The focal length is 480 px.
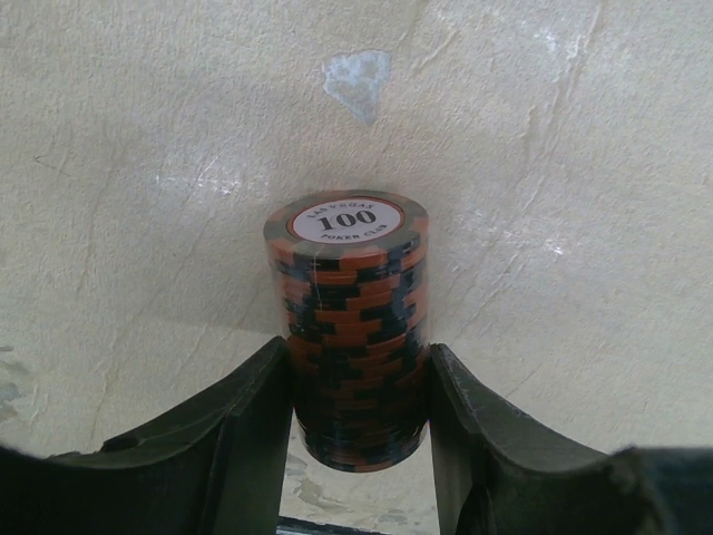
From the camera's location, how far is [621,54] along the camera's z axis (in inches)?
4.51

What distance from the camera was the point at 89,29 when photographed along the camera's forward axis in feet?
0.385

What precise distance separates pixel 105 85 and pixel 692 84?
149mm

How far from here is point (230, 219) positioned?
14.0cm

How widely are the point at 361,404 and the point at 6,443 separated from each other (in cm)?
15.4

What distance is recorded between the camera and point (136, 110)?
0.126 metres

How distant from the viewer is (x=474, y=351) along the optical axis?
161 mm

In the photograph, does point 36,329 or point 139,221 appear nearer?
point 139,221

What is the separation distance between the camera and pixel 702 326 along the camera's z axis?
15.4 cm

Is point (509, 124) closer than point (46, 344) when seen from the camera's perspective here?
Yes

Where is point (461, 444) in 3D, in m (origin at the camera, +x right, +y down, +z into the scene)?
(0.019, 0.032, 0.086)

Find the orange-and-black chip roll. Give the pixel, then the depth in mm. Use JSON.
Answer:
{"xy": [354, 312], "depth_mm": 106}

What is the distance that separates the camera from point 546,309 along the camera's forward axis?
0.499 ft

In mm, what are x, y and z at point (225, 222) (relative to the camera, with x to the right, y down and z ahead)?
(-37, -13, 141)

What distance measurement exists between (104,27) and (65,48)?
1.1cm

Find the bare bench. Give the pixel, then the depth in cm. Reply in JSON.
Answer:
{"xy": [633, 223], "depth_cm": 13.7}

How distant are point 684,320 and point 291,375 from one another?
0.424 ft

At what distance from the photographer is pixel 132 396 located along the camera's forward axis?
175 millimetres

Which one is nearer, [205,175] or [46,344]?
[205,175]
